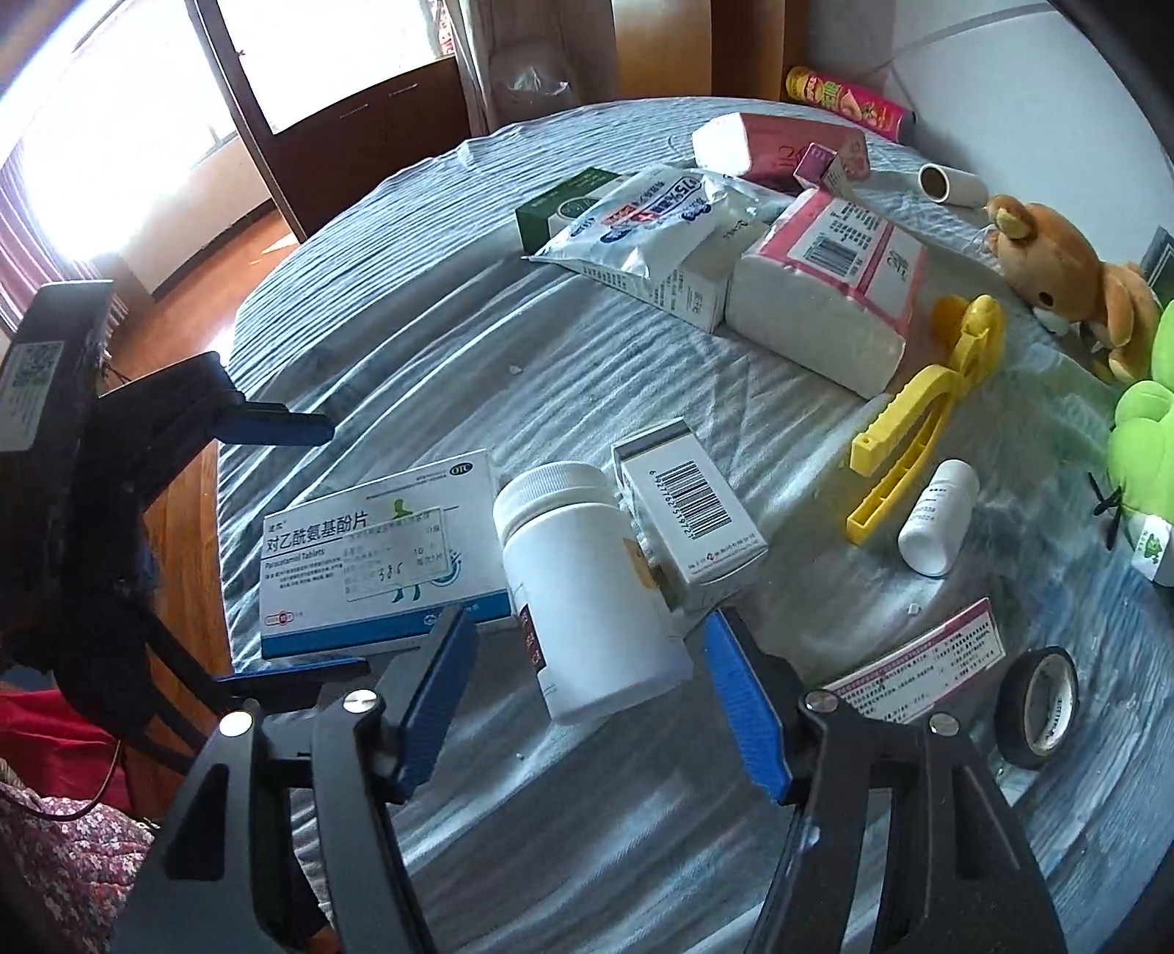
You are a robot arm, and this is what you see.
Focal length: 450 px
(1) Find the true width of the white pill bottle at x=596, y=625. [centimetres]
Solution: 4.1 cm
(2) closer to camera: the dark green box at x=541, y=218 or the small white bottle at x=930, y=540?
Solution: the small white bottle
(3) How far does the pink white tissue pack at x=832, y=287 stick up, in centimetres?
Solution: 5.3 cm
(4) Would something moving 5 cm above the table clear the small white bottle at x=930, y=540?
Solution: yes
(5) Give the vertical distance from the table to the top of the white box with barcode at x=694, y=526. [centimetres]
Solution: 3.3 cm
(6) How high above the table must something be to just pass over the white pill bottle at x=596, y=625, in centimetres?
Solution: 4.6 cm
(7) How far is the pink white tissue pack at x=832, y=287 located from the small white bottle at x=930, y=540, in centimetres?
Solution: 11.3 cm
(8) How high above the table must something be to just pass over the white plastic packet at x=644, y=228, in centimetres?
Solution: 5.7 cm
